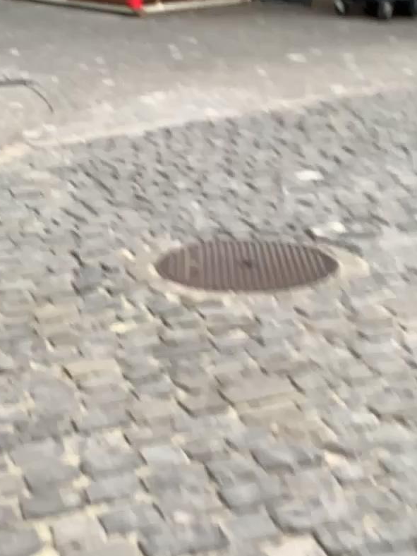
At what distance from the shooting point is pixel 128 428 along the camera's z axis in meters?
3.09

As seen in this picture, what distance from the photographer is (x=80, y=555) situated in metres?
2.50

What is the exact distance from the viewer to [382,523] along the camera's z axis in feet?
8.55

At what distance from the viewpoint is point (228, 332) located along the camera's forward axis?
3.76 m

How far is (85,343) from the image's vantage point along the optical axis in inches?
145

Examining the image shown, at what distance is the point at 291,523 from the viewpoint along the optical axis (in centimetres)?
261

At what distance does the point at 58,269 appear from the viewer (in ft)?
14.6

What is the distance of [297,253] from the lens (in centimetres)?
453
